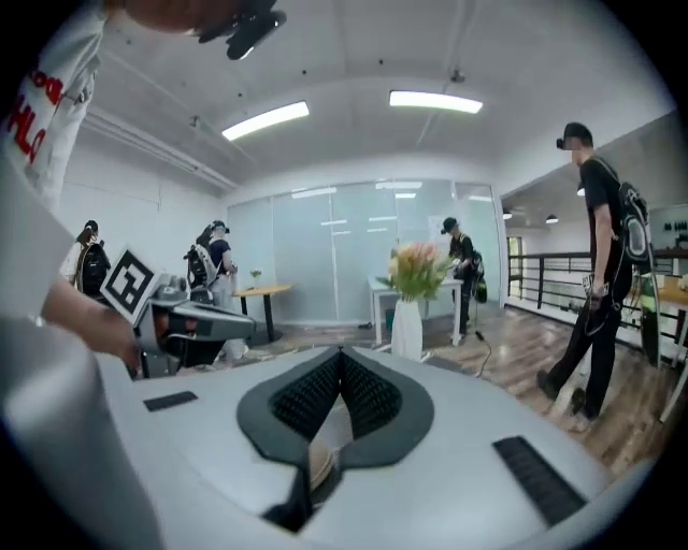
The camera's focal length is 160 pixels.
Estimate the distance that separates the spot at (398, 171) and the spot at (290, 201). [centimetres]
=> The distance is about 194.5 cm.
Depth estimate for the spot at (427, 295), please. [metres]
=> Somewhere near 0.328 m.
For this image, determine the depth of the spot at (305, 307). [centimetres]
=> Roughly 271.7 cm.
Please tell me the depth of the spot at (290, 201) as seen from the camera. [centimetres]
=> Maybe 267.1 cm.
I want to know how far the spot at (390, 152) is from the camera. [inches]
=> Roughly 96.1 in.
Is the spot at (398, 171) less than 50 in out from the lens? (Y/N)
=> N
